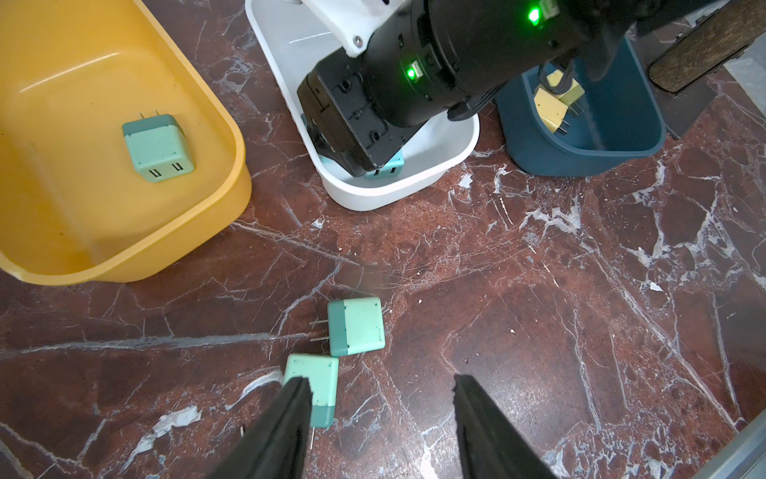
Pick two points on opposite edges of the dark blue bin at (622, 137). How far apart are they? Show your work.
Physical size ≈ 17.1 cm
Edge pixels: (506, 140), (652, 92)
Size in pixels = √((652 - 506)² + (140 - 92)²) = 154 px
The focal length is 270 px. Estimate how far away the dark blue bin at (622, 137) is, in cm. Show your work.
Distance = focal length · physical size / size in pixels = 270 · 17.1 / 154 = 30.0 cm
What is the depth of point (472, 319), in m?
0.266
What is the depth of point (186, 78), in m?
0.241
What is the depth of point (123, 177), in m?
0.247
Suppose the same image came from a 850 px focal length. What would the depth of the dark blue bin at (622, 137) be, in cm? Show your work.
Distance = focal length · physical size / size in pixels = 850 · 17.1 / 154 = 94.4 cm
